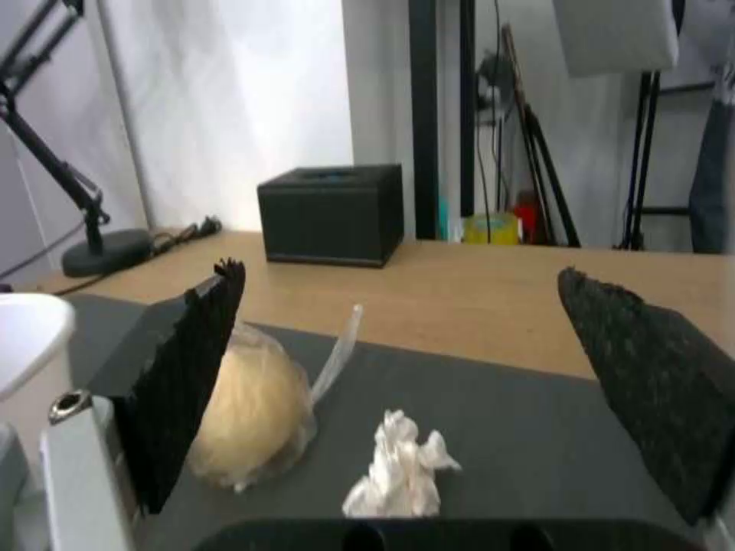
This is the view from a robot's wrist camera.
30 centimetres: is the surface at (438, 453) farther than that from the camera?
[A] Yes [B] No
B
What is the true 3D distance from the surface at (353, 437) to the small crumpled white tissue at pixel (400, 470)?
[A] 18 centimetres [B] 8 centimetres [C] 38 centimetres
B
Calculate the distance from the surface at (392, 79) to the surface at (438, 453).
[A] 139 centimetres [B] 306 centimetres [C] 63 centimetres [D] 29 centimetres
C
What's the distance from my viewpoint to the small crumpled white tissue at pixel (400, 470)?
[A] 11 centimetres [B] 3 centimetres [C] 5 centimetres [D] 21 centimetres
D
